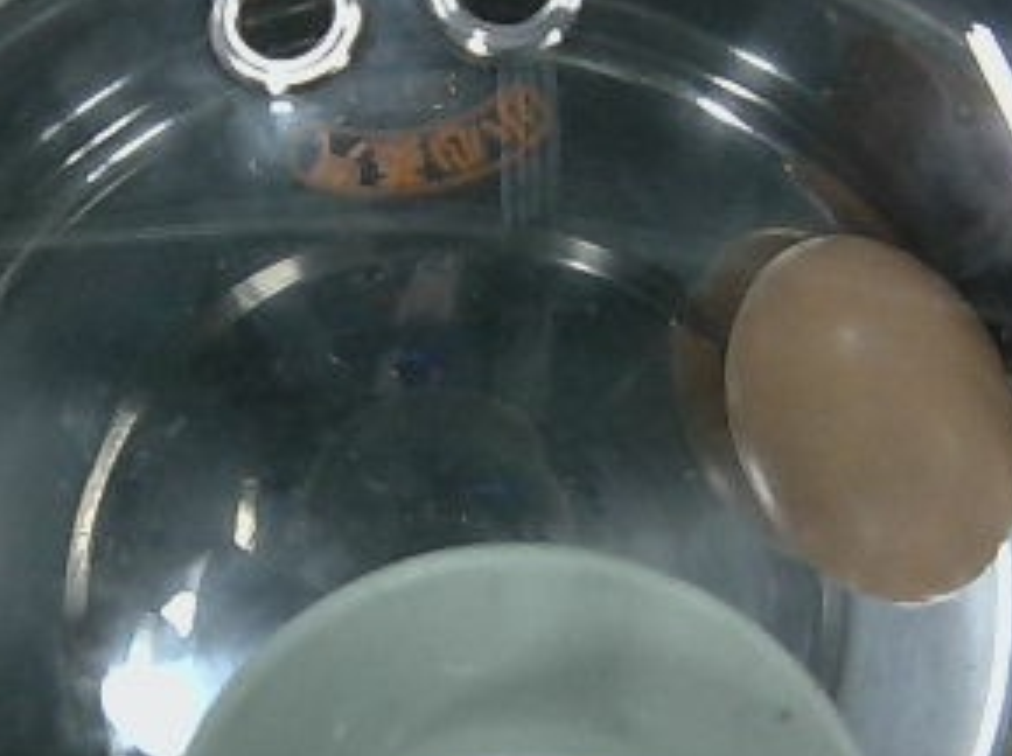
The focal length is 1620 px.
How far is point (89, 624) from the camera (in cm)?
27.8
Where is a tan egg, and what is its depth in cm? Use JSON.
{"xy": [866, 390], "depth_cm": 24.1}
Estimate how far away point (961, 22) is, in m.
0.20
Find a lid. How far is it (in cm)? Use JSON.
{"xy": [674, 145], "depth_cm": 25.4}
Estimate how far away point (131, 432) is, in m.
0.27
